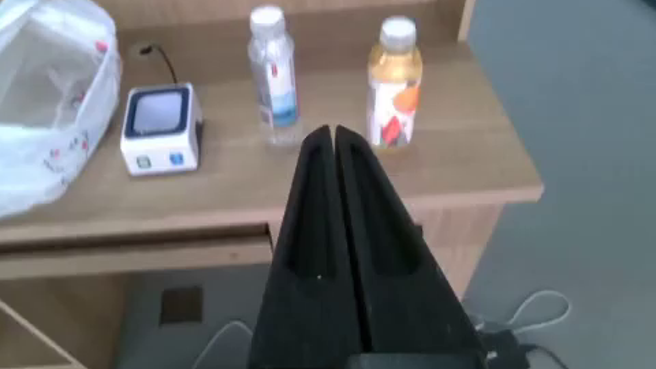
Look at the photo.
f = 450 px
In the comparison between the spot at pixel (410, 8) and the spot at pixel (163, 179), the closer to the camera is the spot at pixel (163, 179).
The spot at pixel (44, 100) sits 71 cm from the camera.
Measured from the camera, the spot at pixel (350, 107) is 70 cm away.
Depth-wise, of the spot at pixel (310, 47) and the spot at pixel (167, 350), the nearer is the spot at pixel (310, 47).
